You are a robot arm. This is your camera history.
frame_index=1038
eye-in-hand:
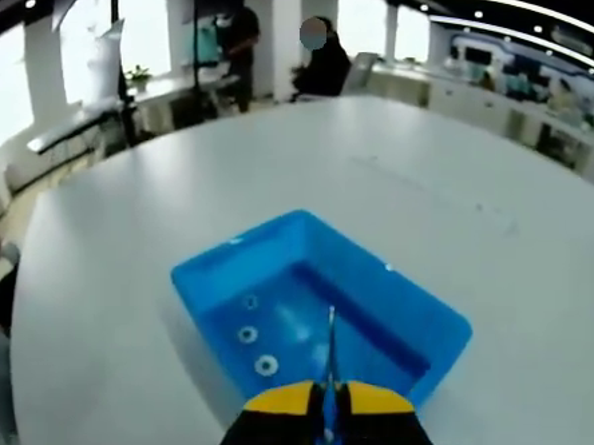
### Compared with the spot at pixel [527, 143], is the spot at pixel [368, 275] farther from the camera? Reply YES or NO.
NO

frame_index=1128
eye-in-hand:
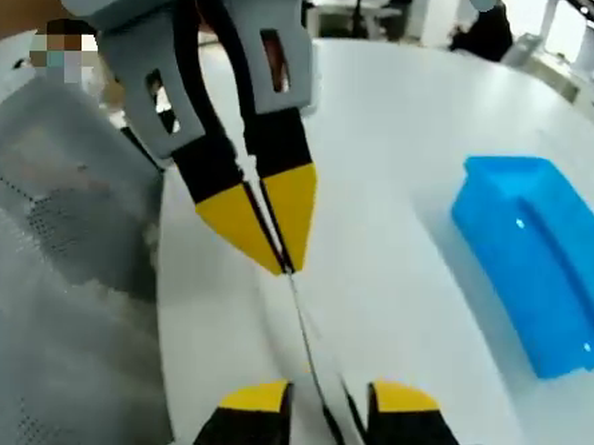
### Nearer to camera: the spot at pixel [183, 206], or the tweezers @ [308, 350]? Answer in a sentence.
Of the spot at pixel [183, 206] and the tweezers @ [308, 350], the lower depth value goes to the tweezers @ [308, 350].

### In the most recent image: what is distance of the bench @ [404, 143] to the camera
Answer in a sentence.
The picture puts the bench @ [404, 143] at a depth of 27.6 cm.

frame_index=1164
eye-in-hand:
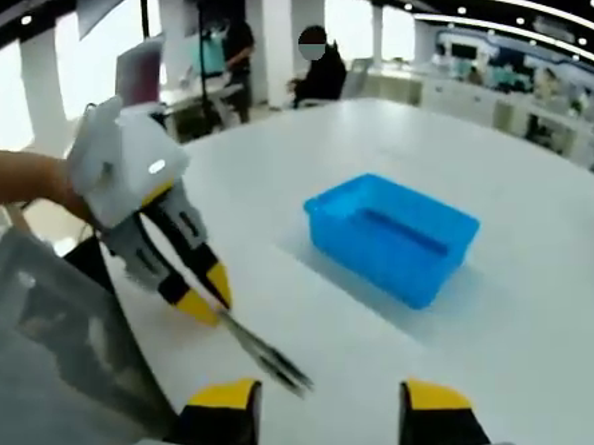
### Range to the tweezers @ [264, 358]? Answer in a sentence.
The depth of the tweezers @ [264, 358] is 21.8 cm.

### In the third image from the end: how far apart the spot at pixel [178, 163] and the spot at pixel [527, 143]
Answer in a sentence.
The spot at pixel [178, 163] and the spot at pixel [527, 143] are 445.1 cm apart.

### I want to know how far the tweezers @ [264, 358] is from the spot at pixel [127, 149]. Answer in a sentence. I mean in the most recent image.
Going straight from the tweezers @ [264, 358] to the spot at pixel [127, 149] covers 18.9 cm.

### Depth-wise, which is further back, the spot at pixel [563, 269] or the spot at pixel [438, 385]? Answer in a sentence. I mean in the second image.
Ranking the spot at pixel [563, 269] and the spot at pixel [438, 385] by depth, the farther comes out as the spot at pixel [563, 269].

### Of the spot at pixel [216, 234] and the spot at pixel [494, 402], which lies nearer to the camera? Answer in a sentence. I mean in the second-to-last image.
The spot at pixel [216, 234] and the spot at pixel [494, 402] differ in depth, and the closer of them is the spot at pixel [494, 402].

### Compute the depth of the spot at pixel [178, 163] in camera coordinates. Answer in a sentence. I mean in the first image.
Seen from the camera, the spot at pixel [178, 163] lies at a depth of 49.7 cm.

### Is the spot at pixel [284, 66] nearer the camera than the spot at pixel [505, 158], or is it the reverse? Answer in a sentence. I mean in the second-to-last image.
When the spot at pixel [284, 66] and the spot at pixel [505, 158] are compared by distance to the camera, the closer is the spot at pixel [284, 66].

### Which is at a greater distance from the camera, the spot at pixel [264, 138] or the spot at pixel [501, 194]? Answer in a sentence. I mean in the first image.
Comparing the spot at pixel [501, 194] and the spot at pixel [264, 138], the more distant object is the spot at pixel [264, 138].

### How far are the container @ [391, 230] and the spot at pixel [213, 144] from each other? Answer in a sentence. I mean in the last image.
The actual distance between the container @ [391, 230] and the spot at pixel [213, 144] is close to 55.9 cm.

